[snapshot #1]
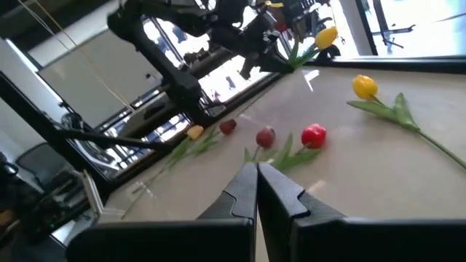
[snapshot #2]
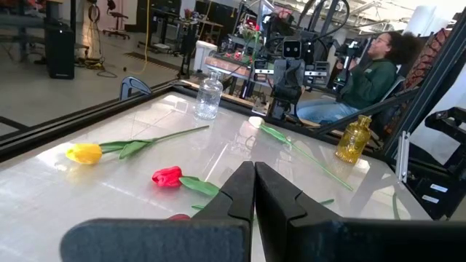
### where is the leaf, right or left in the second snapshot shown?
left

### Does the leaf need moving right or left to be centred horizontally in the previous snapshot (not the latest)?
left

